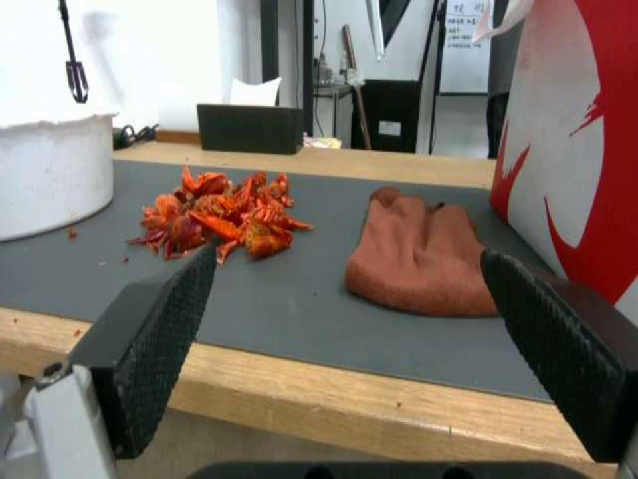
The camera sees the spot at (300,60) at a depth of 1224 millimetres.
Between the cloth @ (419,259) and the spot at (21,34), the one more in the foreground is the cloth @ (419,259).
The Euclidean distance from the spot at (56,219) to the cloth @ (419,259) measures 389 millimetres.
